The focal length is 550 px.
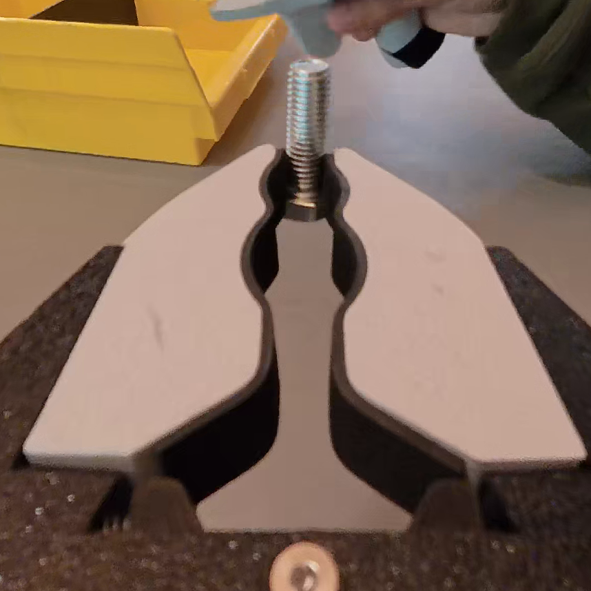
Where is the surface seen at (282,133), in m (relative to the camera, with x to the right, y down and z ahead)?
(-0.009, -0.125, 0.403)

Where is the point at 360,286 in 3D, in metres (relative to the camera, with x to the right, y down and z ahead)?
(0.010, -0.002, 0.087)

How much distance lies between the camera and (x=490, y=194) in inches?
13.57

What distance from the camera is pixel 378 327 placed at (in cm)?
8.1

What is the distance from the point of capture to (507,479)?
65 millimetres

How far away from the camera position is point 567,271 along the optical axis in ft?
0.98

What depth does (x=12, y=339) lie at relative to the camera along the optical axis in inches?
3.15

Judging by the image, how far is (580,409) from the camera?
0.07 metres

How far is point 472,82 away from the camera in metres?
0.44

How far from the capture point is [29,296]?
305 mm

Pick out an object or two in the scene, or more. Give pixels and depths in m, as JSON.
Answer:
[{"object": "threaded bolt", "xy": [307, 125], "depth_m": 0.121}, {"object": "yellow bin", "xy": [19, 83], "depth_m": 0.350}]
